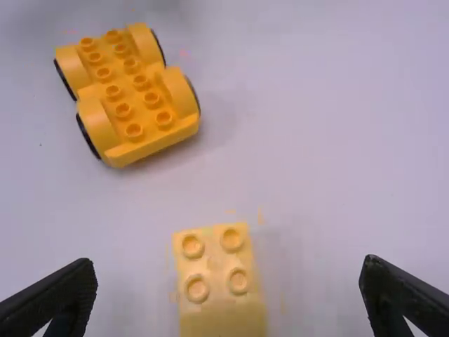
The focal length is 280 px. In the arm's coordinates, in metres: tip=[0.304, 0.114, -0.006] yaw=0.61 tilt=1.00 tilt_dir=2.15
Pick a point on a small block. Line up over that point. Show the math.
Small block: pixel (219, 316)
Where the gripper would land: (226, 276)
Gap right in the image ≈ -0.002 m
Gap up in the image ≈ -0.013 m
Image right, in the arm's axes = (cos(yaw), sin(yaw)) = (cos(0.61), sin(0.61)) = (0.820, 0.573)
Image up, in the arm's axes = (-sin(yaw), cos(yaw)) = (-0.573, 0.820)
Move = gap right × image right + gap up × image up = -0.002 × (0.820, 0.573) + (-0.013) × (-0.573, 0.820) = (0.006, -0.012) m
New position = tip + move = (0.304, 0.114) + (0.006, -0.012) = (0.310, 0.102) m
Length of the move = √(0.006² + (-0.012)²) = 0.013 m
Lined up to begin with (within 0.02 m)? 0.013 < 0.02, so yes
